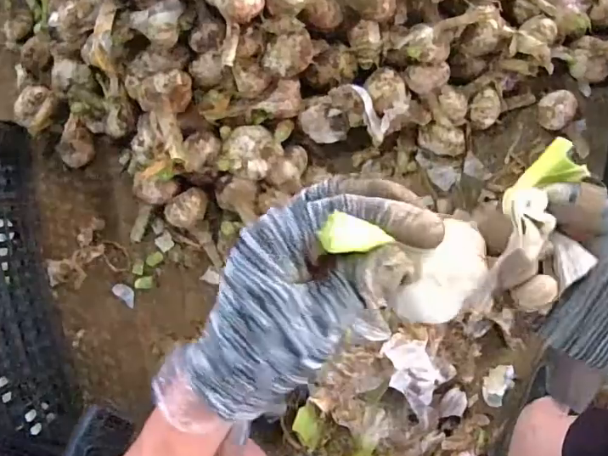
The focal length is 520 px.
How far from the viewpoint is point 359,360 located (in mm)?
571

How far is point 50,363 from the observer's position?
0.621 meters

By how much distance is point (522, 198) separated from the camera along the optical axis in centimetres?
23.7

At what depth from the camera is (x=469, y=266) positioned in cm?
23.5

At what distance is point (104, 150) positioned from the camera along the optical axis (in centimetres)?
67.6

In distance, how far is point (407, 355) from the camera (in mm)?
565

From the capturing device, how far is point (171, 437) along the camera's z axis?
234 mm

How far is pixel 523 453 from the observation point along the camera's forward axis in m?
0.522
